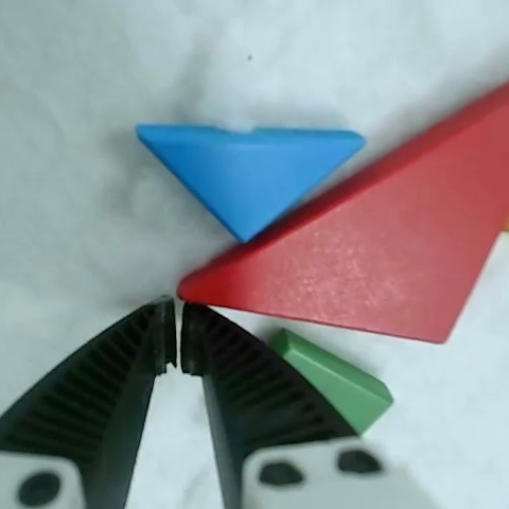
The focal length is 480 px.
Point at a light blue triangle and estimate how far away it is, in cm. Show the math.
Pixel: (248, 171)
Opposite edges: (247, 240), (250, 131)
Apparent span = √((250 - 247)² + (240 - 131)²) = 109 px
Real span ≈ 2.4 cm
Distance = focal length · real span / apparent span = 480 · 2.4 / 109 = 10.6 cm
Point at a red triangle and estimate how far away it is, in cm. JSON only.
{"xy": [372, 255], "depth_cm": 11.1}
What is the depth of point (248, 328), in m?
0.127
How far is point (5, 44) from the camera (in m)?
0.099
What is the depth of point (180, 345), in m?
0.123
